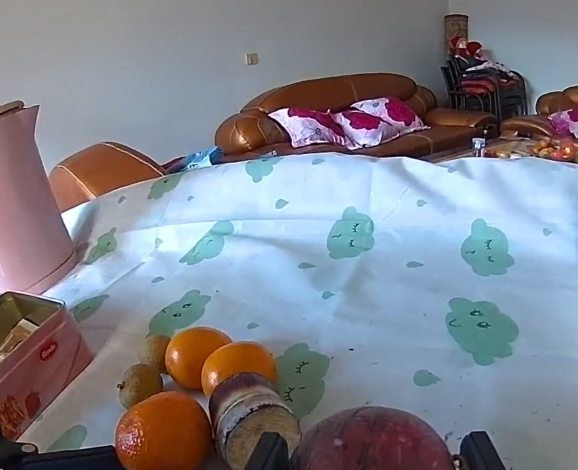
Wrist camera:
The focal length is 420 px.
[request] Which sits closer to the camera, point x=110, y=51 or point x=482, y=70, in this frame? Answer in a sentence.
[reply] Weighing point x=110, y=51 against point x=482, y=70 for camera distance, the nearer is point x=110, y=51.
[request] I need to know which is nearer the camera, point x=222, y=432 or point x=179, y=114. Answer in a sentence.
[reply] Of point x=222, y=432 and point x=179, y=114, the shallower in depth is point x=222, y=432.
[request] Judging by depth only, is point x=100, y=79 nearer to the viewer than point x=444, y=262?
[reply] no
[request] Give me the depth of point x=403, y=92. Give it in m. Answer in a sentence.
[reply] Along the camera's viewing axis, point x=403, y=92 is 3.36 m out.
